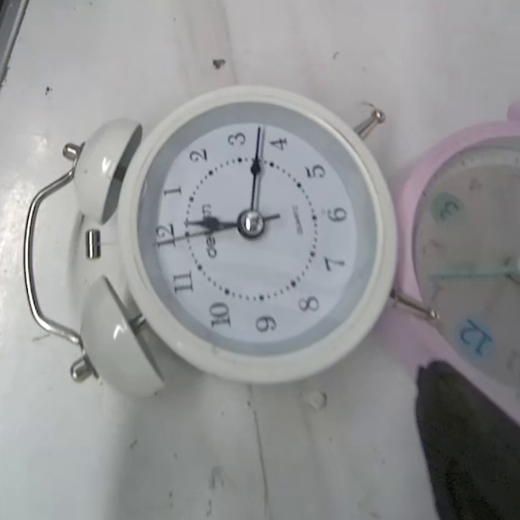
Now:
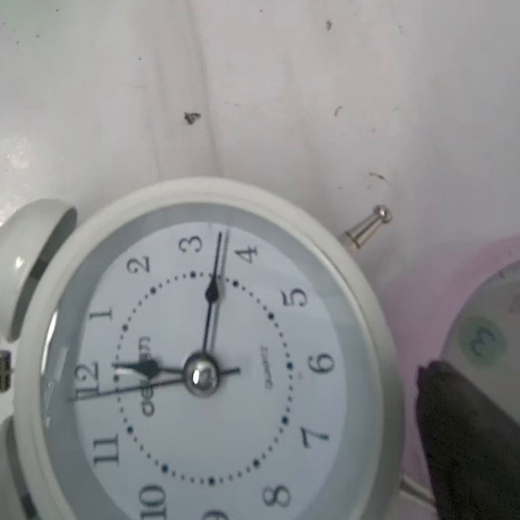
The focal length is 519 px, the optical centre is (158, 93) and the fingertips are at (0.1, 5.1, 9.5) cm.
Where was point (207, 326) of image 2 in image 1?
[252, 192]
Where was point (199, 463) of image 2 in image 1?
[252, 285]
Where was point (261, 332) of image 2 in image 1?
[292, 196]
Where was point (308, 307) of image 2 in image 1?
[326, 177]
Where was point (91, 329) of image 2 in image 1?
[166, 202]
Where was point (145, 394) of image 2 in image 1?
[209, 243]
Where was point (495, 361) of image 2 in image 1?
[458, 223]
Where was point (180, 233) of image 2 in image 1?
[228, 131]
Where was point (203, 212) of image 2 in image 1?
[246, 111]
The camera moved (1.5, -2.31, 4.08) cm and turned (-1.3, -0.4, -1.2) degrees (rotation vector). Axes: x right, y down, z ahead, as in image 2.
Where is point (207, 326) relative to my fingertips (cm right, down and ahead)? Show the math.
In image 1: (252, 192)
Lens distortion: small
Corrected for the turn = (252, 192) rotated by (1.3, 0.4, 1.2) degrees = (253, 182)
Parallax in y = 182 - 326 = -144 px
Pixels from centre = 182 - 93 = 89 px
Depth = (focal length × move down - pixels from centre × move ahead) / parallax = (519 × (-2.31) - 89 × 4.08) / (-144) = (-1198.89 - 363.12) / (-144) = -1562.01 / (-144) = 10.8 cm
Right of the camera ≈ 1.0 cm
Down from the camera ≈ 4.5 cm
From the fingertips = (right, down, depth) - fingertips = (1.0, 4.5, 10.8) - (0.1, 5.1, 9.5) = (0.9, -0.6, 1.3) cm
Would the fingertips close on that exact spot? maybe
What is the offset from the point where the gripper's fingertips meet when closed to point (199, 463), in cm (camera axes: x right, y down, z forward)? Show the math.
In image 1: (252, 285)
Lens distortion: small
Corrected for the turn = (252, 285) rotated by (1.3, 0.4, 1.2) degrees = (251, 274)
Parallax in y = 274 - 463 = -189 px
Pixels from centre = 274 - 93 = 181 px
Depth = (focal length × move down - pixels from centre × move ahead) / parallax = (519 × (-2.31) - 181 × 4.08) / (-189) = (-1198.89 - 738.48) / (-189) = -1937.37 / (-189) = 10.3 cm
Right of the camera ≈ 0.8 cm
Down from the camera ≈ 6.9 cm
From the fingertips = (right, down, depth) - fingertips = (0.8, 6.9, 10.3) - (0.1, 5.1, 9.5) = (0.7, 1.8, 0.8) cm
Would the fingertips close on that exact spot? no
